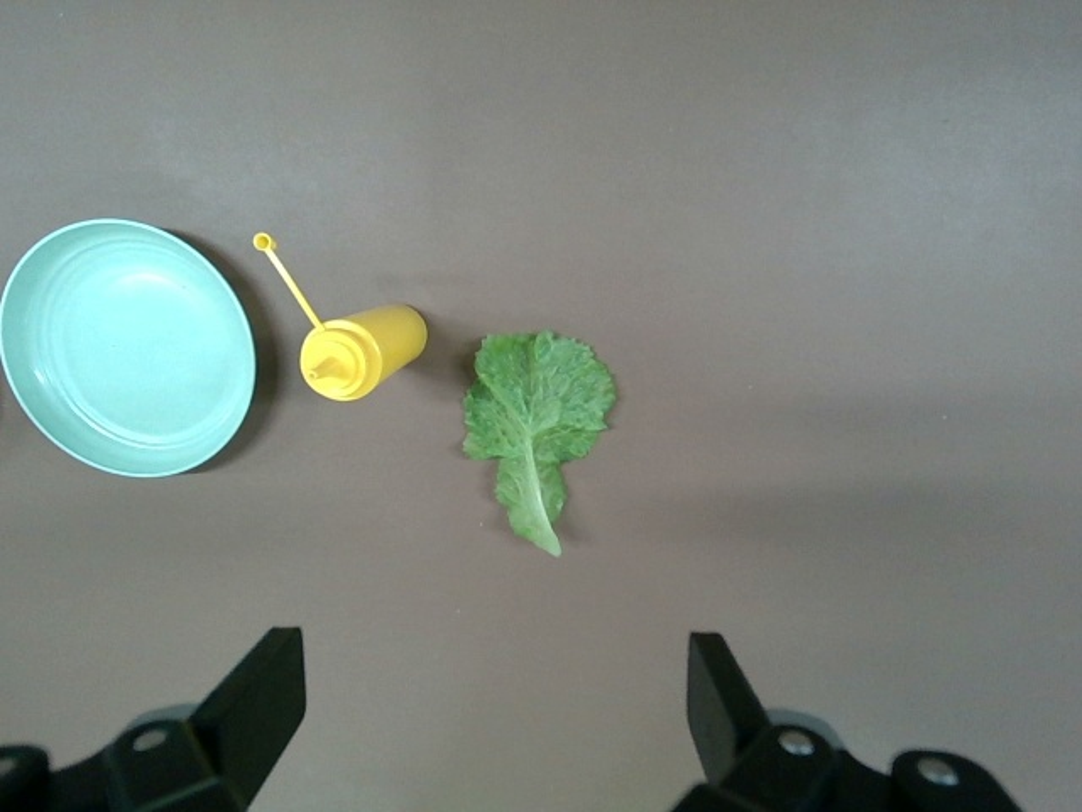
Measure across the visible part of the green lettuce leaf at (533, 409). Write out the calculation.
True span ≈ 13.8 cm
Opposite edges: (500, 503), (560, 338)
Span in pixels = √((560 - 500)² + (503 - 338)²) = 176 px
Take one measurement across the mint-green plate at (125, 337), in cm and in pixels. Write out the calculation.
True span ≈ 19.6 cm
Opposite edges: (127, 222), (127, 474)
Span in pixels = 474 - 222 = 252 px
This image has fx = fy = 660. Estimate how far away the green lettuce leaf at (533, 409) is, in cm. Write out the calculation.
Distance = focal length × true span / span in pixels = 660 × 13.8 / 176 = 51.8 cm
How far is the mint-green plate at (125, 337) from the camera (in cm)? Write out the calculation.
Distance = focal length × true span / span in pixels = 660 × 19.6 / 252 = 51.3 cm
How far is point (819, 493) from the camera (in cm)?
52.8
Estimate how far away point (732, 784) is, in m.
0.09
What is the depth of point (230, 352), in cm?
51.0
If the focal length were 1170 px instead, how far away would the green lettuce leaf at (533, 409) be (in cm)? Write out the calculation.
Distance = focal length × true span / span in pixels = 1170 × 13.8 / 176 = 91.7 cm
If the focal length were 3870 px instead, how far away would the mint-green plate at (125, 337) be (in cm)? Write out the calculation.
Distance = focal length × true span / span in pixels = 3870 × 19.6 / 252 = 301.0 cm
